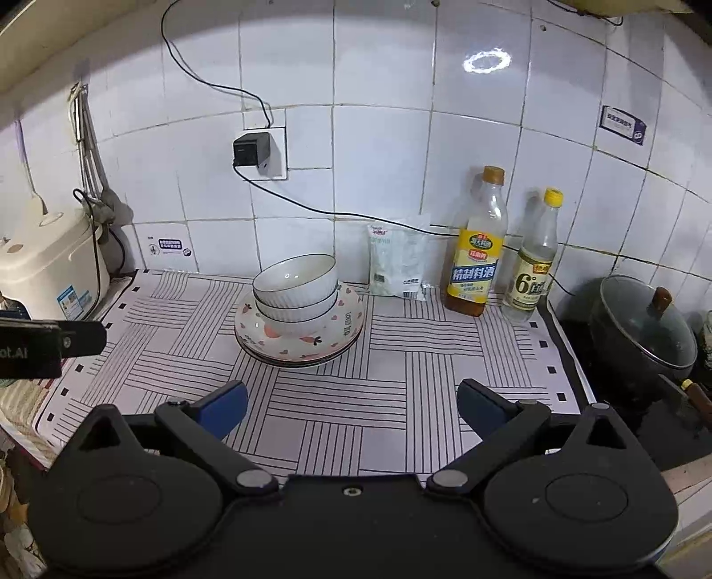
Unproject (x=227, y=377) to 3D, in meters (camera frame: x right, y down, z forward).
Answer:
(-0.184, 0.103, 0.465)

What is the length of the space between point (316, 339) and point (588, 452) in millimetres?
457

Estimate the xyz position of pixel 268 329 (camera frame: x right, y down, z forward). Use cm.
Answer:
(-12.9, 3.5, 50.9)

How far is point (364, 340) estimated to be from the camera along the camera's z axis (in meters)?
0.530

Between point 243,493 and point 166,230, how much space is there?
0.709m

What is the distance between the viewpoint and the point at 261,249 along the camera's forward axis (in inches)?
25.06

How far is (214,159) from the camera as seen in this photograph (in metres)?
0.522

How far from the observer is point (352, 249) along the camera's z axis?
62.0 centimetres

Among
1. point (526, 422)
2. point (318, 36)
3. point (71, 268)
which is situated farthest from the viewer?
point (71, 268)

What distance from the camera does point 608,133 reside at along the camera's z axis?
0.404 metres

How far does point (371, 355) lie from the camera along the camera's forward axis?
0.505m

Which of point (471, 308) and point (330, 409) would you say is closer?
point (330, 409)

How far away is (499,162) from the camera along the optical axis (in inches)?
19.00

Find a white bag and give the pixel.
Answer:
(398, 263)

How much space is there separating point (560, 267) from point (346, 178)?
0.466m

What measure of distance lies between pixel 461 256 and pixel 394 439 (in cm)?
31.0

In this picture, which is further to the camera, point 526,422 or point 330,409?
point 330,409

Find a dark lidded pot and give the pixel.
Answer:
(643, 325)

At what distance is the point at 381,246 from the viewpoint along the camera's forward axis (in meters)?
0.564
